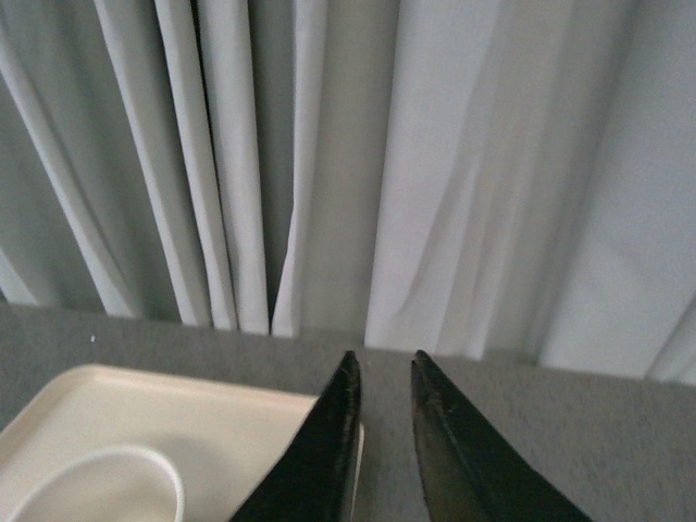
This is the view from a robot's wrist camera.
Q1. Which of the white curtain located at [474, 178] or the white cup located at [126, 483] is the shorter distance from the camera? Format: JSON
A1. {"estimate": "white cup"}

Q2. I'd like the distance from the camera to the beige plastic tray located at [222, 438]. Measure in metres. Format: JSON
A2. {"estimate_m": 0.379}

